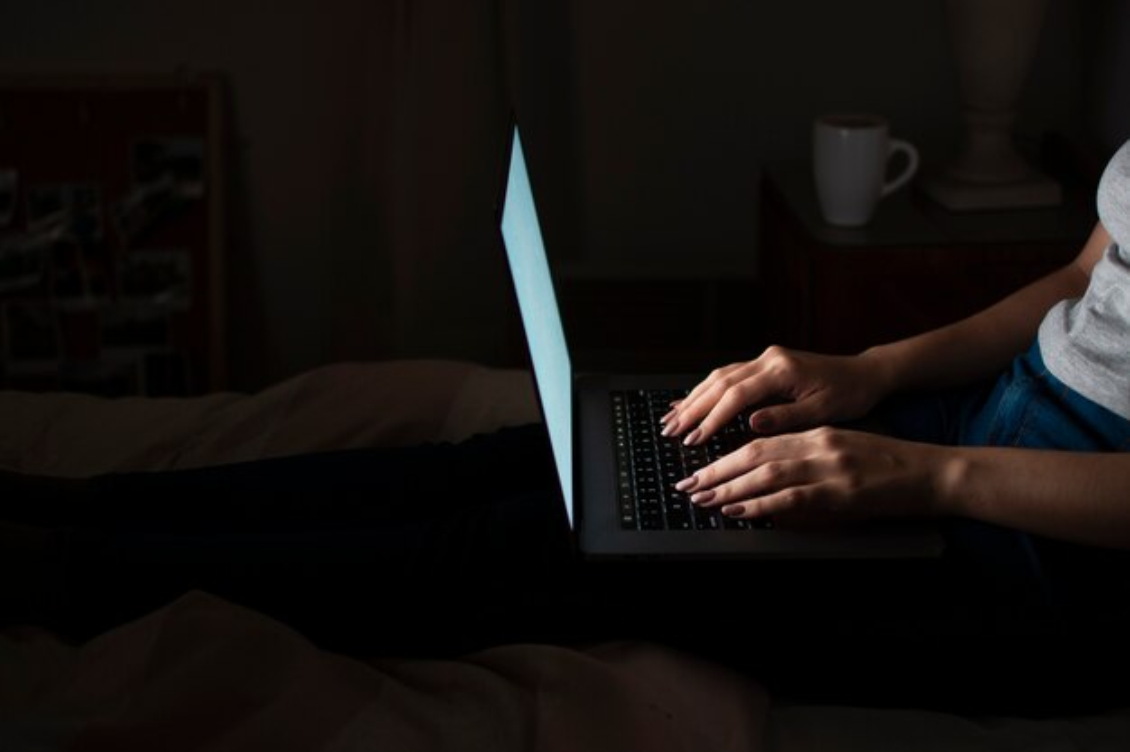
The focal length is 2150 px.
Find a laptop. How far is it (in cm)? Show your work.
Location: (634, 446)
Edges: (500, 226), (879, 558)
Span in the image = sqrt((879 - 500)^2 + (558 - 226)^2) = 504 px
Physical span ≈ 34.7 cm
Depth = focal length * physical span / span in the image = 2150 * 34.7 / 504 = 148.0 cm
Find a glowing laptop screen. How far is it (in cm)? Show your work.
Location: (538, 316)
Edges: (517, 128), (571, 522)
Span in the image = sqrt((571 - 517)^2 + (522 - 128)^2) = 398 px
Physical span ≈ 27.8 cm
Depth = focal length * physical span / span in the image = 2150 * 27.8 / 398 = 150.2 cm
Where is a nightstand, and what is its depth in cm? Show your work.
Location: (898, 262)
Edges: (764, 276), (1082, 244)
Span in the image = sqrt((1082 - 764)^2 + (276 - 244)^2) = 320 px
Physical span ≈ 29.8 cm
Depth = focal length * physical span / span in the image = 2150 * 29.8 / 320 = 200.2 cm
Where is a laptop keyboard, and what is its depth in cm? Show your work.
Location: (666, 466)
Edges: (621, 392), (703, 529)
Span in the image = sqrt((703 - 621)^2 + (529 - 392)^2) = 160 px
Physical span ≈ 11.2 cm
Depth = focal length * physical span / span in the image = 2150 * 11.2 / 160 = 150.5 cm
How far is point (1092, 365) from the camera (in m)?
1.445
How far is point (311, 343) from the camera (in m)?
2.491
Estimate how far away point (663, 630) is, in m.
1.386
